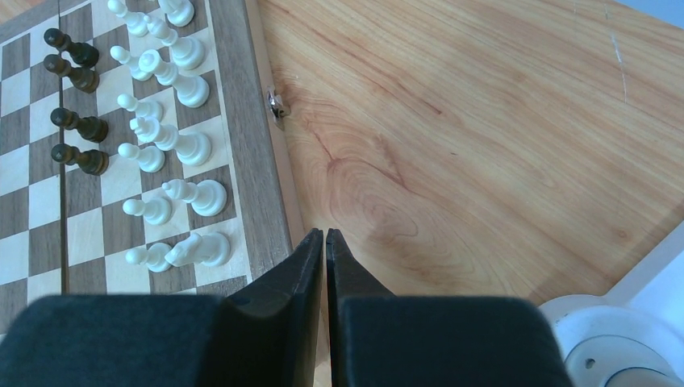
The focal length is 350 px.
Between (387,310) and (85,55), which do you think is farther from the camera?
(85,55)

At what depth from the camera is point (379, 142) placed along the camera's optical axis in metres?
0.20

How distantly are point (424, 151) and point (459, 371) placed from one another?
0.17 m

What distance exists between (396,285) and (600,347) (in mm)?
86

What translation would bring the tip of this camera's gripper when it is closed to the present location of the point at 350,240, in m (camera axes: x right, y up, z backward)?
(0.012, -0.007, -0.041)

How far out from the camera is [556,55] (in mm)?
177

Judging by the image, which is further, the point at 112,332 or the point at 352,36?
the point at 352,36

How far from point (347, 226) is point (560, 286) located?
0.349 feet

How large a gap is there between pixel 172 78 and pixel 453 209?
162mm

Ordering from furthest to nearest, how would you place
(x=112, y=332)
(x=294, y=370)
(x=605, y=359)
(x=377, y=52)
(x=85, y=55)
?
(x=85, y=55) → (x=377, y=52) → (x=605, y=359) → (x=294, y=370) → (x=112, y=332)

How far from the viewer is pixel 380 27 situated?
0.686 ft

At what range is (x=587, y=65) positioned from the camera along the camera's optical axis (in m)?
0.17

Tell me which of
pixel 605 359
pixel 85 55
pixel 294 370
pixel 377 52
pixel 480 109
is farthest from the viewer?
pixel 85 55

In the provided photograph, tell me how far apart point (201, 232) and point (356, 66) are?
13.1 centimetres

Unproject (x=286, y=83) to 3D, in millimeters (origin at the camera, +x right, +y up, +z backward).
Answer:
(-33, 69, -220)

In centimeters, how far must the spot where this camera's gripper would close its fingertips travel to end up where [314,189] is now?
5.8

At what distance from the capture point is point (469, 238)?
0.571 ft

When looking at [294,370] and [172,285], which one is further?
[172,285]

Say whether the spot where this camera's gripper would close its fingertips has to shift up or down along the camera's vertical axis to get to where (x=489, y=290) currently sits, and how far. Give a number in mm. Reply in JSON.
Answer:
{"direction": "down", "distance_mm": 28}

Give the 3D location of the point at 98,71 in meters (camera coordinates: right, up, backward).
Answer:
(-0.163, 0.082, -0.233)

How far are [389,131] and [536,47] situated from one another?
8.8cm

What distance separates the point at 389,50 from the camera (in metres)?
0.20

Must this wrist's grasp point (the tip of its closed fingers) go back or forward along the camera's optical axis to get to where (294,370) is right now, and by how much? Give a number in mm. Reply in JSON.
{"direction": "back", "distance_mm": 88}

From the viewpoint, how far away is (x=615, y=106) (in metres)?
0.17

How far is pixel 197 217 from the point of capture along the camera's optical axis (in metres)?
0.19

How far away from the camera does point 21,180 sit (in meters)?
0.24

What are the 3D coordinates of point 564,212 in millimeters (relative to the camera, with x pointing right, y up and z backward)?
(107, -10, -164)
